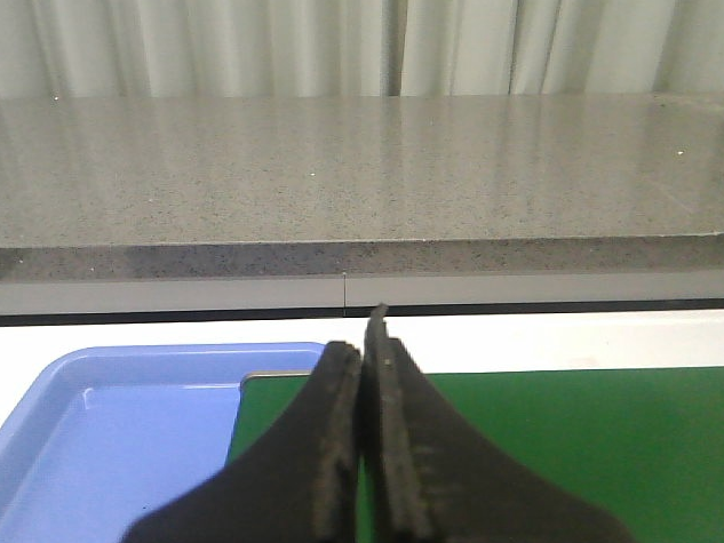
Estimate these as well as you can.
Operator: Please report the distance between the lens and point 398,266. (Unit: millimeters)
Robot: Close to 582 mm.
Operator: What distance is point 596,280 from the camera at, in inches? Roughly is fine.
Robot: I'd estimate 24 in.
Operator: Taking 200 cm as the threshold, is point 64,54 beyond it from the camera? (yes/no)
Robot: no
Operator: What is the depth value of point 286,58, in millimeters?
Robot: Roughly 1068 mm.
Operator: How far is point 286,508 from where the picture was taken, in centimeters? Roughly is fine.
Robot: 6 cm.
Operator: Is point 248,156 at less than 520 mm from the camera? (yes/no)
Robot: no
